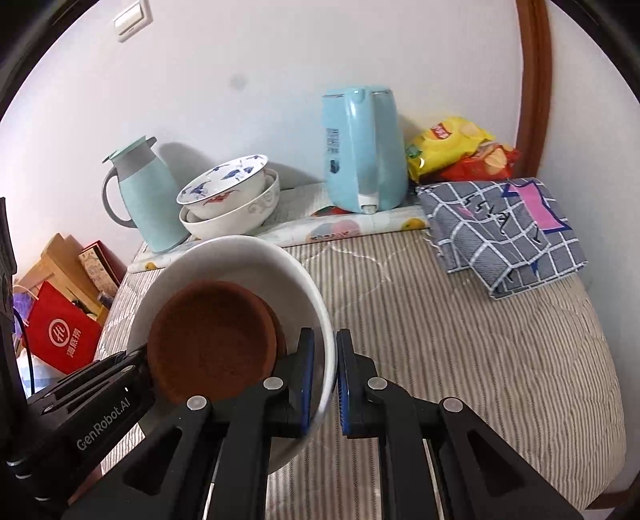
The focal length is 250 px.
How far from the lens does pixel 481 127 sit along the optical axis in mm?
404

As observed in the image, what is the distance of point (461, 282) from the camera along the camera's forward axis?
297mm

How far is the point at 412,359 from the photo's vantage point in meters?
0.247

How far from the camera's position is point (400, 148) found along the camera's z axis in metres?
0.343

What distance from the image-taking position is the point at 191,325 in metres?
0.118

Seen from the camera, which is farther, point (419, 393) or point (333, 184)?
point (333, 184)

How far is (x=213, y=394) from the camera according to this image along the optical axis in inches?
4.01

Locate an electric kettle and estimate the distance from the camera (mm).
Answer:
(362, 152), 270 mm

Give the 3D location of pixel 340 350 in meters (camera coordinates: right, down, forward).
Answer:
(0.006, 0.031, 0.094)

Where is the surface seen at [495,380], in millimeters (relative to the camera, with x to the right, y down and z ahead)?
(189, 120, 207)

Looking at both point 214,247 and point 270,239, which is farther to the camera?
point 270,239

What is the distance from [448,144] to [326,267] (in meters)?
0.309

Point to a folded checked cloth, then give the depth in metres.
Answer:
(504, 236), 0.279 metres

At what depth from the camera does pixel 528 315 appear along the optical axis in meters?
0.242

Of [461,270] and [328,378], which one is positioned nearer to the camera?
[328,378]

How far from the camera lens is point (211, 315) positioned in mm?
123

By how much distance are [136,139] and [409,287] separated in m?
0.633

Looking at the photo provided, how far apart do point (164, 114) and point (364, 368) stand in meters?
0.575

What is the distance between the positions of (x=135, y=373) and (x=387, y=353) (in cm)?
23.9
